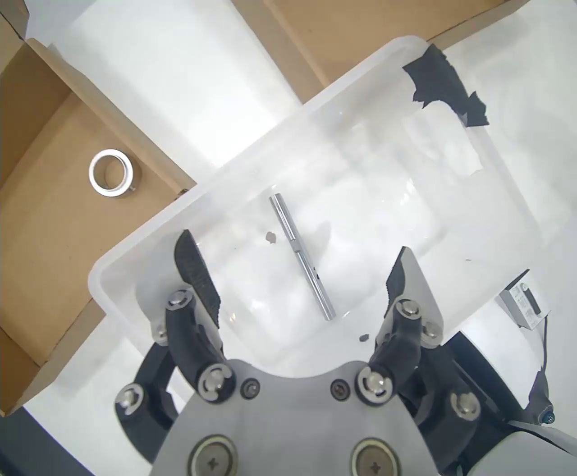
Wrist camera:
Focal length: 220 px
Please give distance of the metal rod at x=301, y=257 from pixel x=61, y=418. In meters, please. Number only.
0.398
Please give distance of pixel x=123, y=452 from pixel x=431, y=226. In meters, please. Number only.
0.496
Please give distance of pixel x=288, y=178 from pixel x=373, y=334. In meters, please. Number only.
0.205
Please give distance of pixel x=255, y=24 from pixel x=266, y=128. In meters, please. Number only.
0.103
